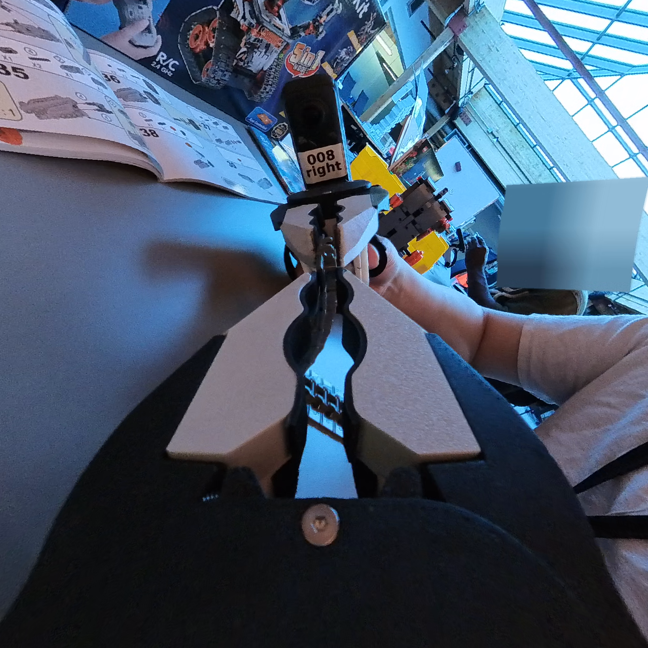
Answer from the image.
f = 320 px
In terms of distance from the camera, by what margin does pixel x=611, y=372 exceed pixel x=415, y=561?
Approximately 313 mm.
Estimate, in the real 3D scene, the distance from pixel x=217, y=129 to pixel x=294, y=290.
Approximately 329 mm.
Which would the camera see as farther away: pixel x=217, y=129 or pixel x=11, y=437?
Pixel x=217, y=129.
depth check: pixel x=75, y=208 vs pixel x=294, y=290, which is farther
Pixel x=75, y=208.
